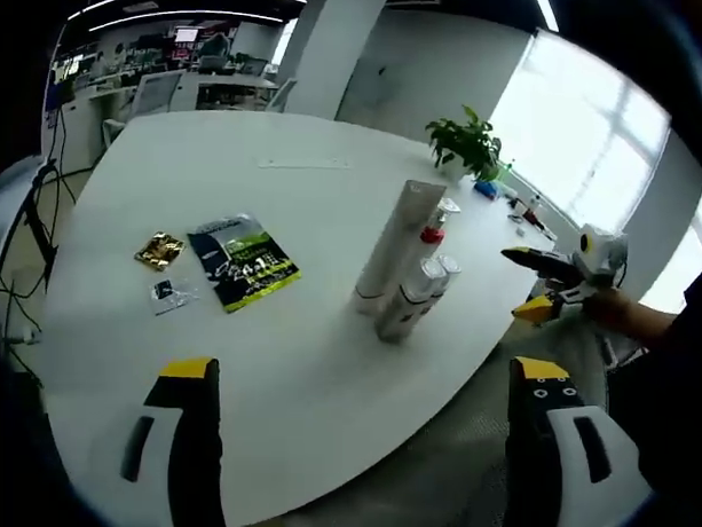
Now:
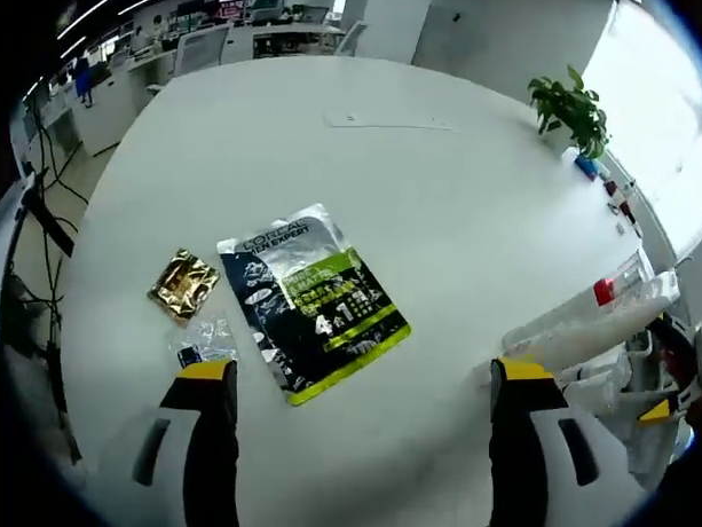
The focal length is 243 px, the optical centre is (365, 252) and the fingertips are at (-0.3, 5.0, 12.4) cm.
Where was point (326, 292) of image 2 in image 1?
[250, 253]
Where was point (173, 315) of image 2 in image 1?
[153, 266]
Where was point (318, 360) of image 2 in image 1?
[245, 287]
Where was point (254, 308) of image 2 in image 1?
[207, 260]
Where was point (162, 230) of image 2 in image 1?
[143, 221]
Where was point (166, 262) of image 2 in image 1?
[148, 238]
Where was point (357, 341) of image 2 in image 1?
[268, 278]
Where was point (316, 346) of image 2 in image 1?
[243, 280]
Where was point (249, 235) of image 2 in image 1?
[204, 224]
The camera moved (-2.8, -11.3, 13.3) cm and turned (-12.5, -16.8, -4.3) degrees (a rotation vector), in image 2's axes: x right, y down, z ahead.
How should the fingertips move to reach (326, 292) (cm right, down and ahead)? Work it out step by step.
Match in image 1: (250, 253)
Lens distortion: small
Without the rotation = (250, 253) rotated by (12.5, 16.8, 4.3) degrees = (329, 196)
Parallax in y = 196 − 292 = -96 px
Pixels from centre = 196 − 252 = -56 px
Depth = (focal length × move down − pixels from centre × move ahead) / parallax = (243 × (-11.3) − (-56) × 13.3) / (-96) = (-2745.9 − (-744.8)) / (-96) = -2001.1 / (-96) = 20.8 cm
Right of the camera = (x − centre x) × depth / focal length = (326 − 365) × 20.8 / 243 = -3.3 cm
Down from the camera = (y − centre y) × depth / focal length = (292 − 252) × 20.8 / 243 = 3.4 cm
From the fingertips = (right, down, depth) − fingertips = (-3.3, 3.4, 20.8) − (-0.3, 5.0, 12.4) = (-3.0, -1.6, 8.4) cm
Would closing now pinch that exact spot? no
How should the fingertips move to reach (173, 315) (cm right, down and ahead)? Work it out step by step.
Match in image 1: (153, 266)
Lens distortion: too large to triangulate
Depth by eye ≈ 16.1 cm
Right of the camera ≈ -17.2 cm
Down from the camera ≈ 5.6 cm
From the fingertips = (right, down, depth) − fingertips = (-17.2, 5.6, 16.1) − (-0.3, 5.0, 12.4) = (-16.9, 0.6, 3.7) cm
Would closing now pinch that exact spot? no
